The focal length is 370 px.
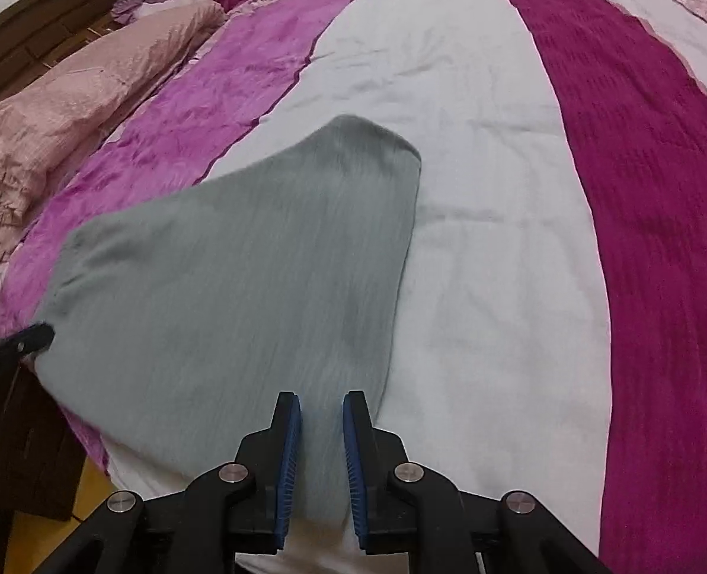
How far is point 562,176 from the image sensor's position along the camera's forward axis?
0.581 ft

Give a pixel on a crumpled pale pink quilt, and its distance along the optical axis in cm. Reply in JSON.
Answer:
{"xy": [73, 119], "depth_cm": 46.6}

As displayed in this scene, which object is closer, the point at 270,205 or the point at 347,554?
the point at 347,554

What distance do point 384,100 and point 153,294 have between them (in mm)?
234

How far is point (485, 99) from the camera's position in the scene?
23.8 cm

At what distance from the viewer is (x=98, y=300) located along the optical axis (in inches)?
8.79

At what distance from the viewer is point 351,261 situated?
175mm

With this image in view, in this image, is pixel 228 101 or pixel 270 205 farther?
pixel 228 101

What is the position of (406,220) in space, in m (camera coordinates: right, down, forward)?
(0.028, -0.035, 0.187)

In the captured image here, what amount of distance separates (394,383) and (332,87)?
0.303 m

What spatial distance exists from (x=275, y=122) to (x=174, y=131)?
15.8cm

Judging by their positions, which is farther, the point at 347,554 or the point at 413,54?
the point at 413,54

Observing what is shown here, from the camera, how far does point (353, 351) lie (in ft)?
0.501

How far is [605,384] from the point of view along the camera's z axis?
0.116 metres

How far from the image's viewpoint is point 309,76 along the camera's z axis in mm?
378

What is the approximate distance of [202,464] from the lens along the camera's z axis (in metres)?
0.133

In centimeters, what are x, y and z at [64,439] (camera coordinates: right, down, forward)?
(-75.3, 39.3, 67.0)

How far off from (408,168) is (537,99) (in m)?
0.128
